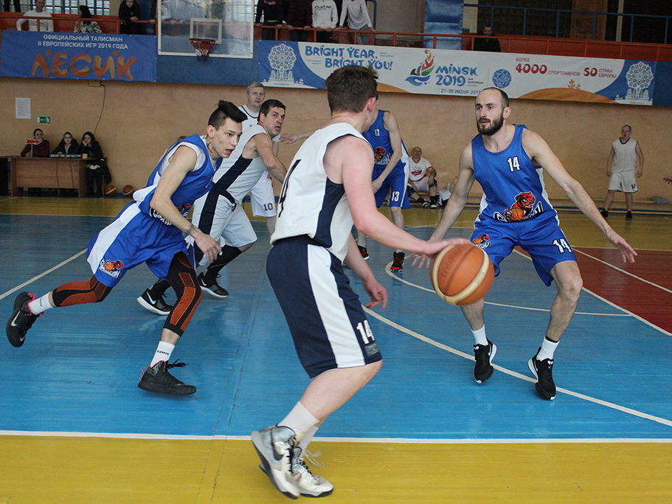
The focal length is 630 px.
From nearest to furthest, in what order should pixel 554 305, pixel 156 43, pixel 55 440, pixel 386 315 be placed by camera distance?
pixel 55 440, pixel 554 305, pixel 386 315, pixel 156 43

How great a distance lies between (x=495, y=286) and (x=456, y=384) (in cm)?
311

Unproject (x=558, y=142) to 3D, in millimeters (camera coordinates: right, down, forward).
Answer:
(5691, -2798, 15945)

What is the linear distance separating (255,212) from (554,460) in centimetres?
452

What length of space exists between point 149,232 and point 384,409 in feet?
5.89

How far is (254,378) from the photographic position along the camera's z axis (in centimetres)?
391

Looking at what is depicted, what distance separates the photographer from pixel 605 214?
1417cm

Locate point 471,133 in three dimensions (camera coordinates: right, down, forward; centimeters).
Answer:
(345, -302, 1587)

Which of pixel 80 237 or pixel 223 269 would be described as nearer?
pixel 223 269

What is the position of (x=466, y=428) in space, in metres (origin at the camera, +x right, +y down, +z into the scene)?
(0.69, 0.93, 3.28)

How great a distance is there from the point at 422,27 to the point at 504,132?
43.9 ft

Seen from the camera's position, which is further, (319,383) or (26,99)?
(26,99)

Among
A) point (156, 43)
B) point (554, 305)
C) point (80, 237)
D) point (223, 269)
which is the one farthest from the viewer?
point (156, 43)

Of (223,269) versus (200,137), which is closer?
(200,137)

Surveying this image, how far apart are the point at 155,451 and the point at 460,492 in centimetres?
139

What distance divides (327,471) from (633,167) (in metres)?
13.6

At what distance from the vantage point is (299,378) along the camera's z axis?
3.91m

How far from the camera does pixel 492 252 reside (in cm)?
393

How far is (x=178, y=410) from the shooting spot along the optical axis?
3399 millimetres

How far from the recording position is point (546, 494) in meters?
2.64

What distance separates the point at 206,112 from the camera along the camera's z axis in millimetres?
15334

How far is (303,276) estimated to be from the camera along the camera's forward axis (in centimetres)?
249

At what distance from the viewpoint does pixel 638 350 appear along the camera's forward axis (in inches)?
187
